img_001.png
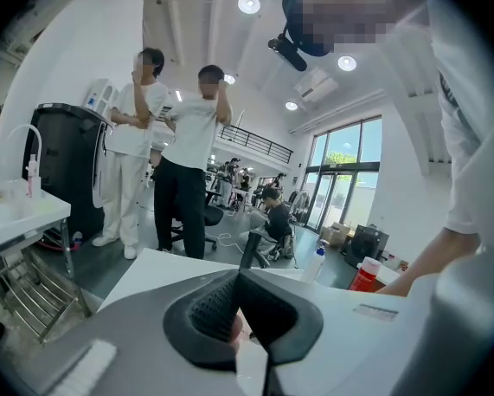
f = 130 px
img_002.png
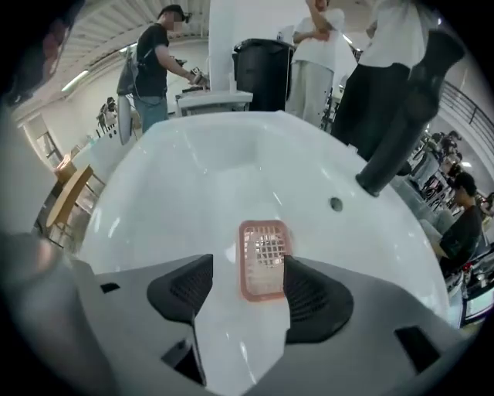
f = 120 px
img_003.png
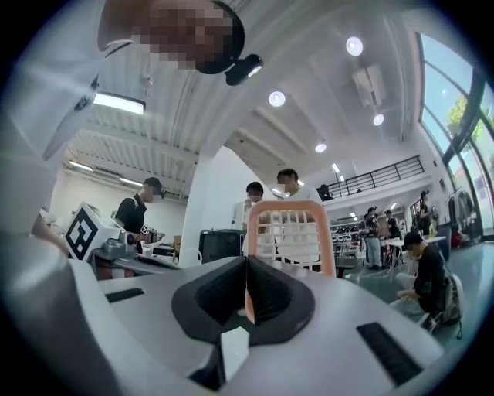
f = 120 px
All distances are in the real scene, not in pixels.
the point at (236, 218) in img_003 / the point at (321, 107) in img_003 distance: 551 cm
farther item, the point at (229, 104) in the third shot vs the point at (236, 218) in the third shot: the point at (236, 218) in the third shot
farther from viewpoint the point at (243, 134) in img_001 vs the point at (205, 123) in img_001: the point at (243, 134) in img_001
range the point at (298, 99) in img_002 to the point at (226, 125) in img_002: 103 cm
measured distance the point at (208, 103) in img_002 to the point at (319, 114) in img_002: 86 cm
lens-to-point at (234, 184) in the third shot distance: 329 cm
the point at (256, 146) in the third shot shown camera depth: 590 cm
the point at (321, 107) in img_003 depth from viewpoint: 369 cm
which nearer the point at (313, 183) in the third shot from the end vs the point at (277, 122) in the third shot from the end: the point at (313, 183) in the third shot from the end
